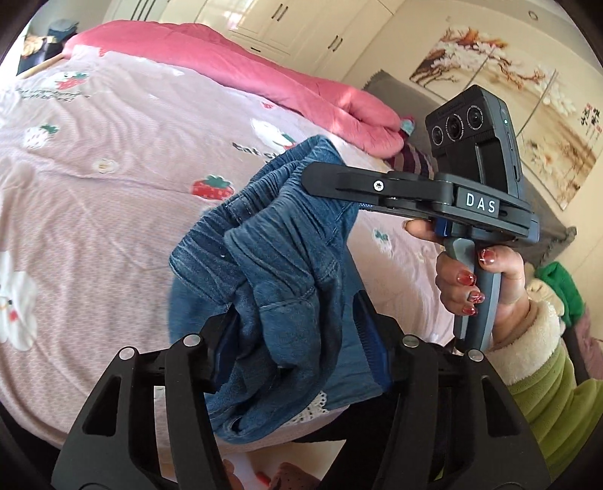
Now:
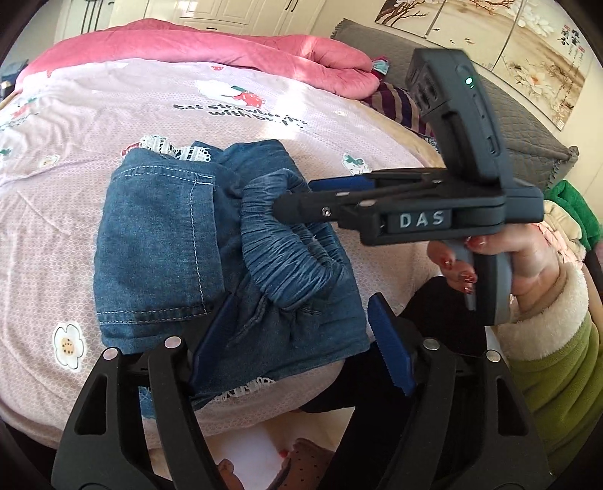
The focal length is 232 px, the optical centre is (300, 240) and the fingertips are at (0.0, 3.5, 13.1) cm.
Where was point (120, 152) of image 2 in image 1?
[189, 187]
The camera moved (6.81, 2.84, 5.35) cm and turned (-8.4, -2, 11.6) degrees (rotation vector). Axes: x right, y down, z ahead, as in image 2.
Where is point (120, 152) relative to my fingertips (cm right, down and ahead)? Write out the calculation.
Same point in image 1: (189, 187)
Lens distortion: too large to triangulate
Depth ≈ 19.5 cm
Right of the camera ≈ -21.0 cm
Down from the camera ≈ -10.3 cm
Offset = (right, down, depth) − fingertips = (-21.0, -10.3, 19.5) − (0.0, 3.5, 13.1) = (-21.0, -13.8, 6.4) cm
Between the fingers? no
